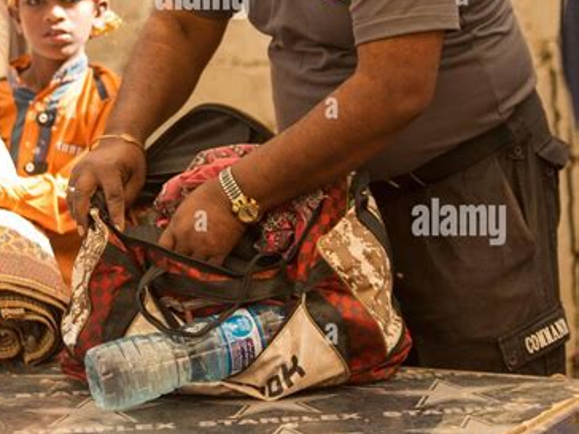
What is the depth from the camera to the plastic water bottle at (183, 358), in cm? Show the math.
Edges: (85, 378), (283, 323)
Physical span across the line of sight ≈ 33.8 cm
Span in pixels = √((283 - 85)² + (378 - 323)²) = 205 px
Focal length ≈ 1730 px
Depth = focal length × physical span / span in pixels = 1730 × 33.8 / 205 = 285.2 cm
